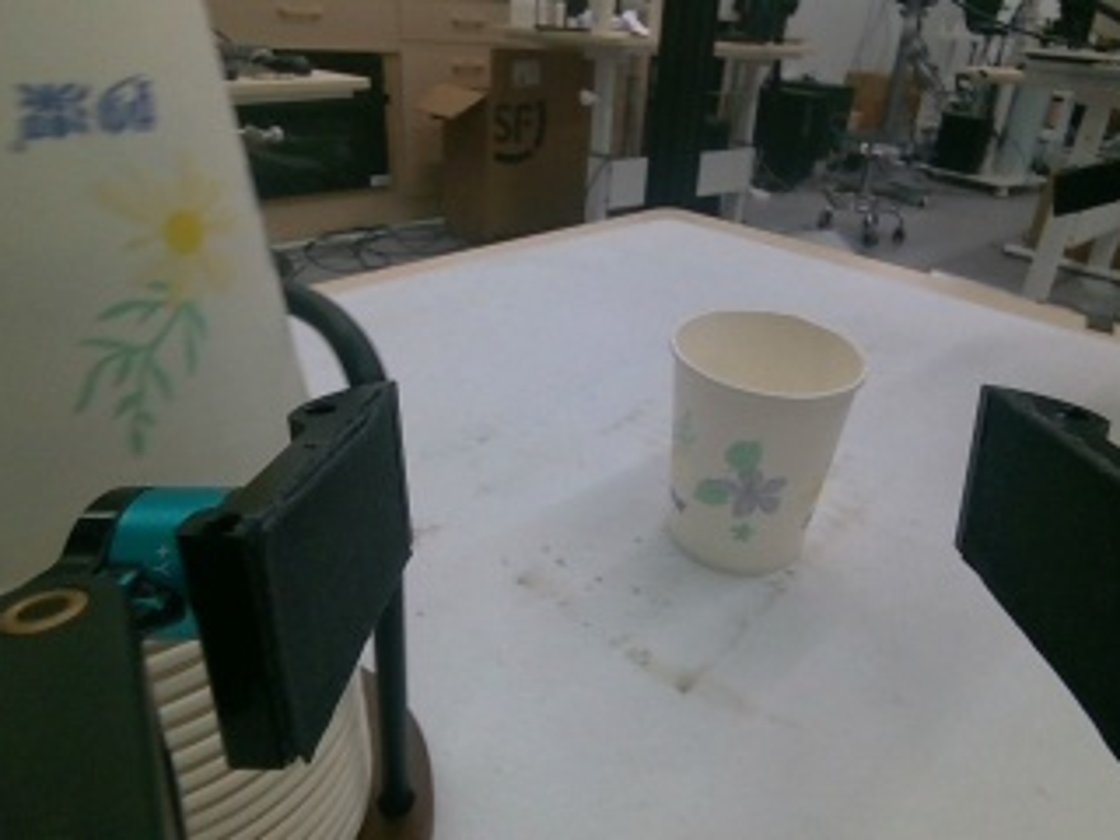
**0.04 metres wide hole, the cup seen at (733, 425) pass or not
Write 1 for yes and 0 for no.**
0

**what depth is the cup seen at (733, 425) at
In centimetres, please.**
24.8 centimetres.

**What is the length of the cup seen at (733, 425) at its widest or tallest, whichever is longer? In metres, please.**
0.099 metres.

